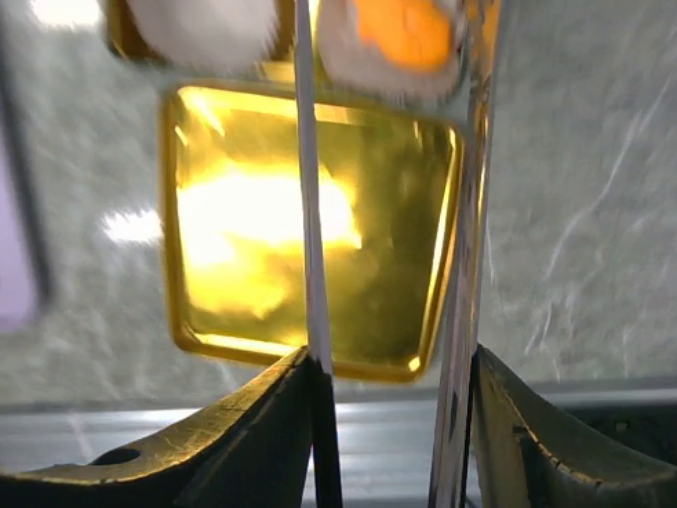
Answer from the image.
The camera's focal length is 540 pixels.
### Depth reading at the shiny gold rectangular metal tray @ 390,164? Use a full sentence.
The distance between the camera and the shiny gold rectangular metal tray @ 390,164 comes out to 321mm.

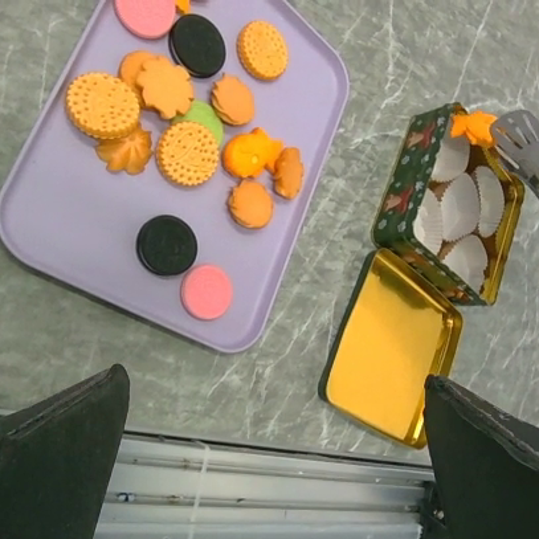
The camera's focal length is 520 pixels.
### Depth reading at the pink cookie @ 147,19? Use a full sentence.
The distance between the camera and the pink cookie @ 147,19 comes out to 381mm.

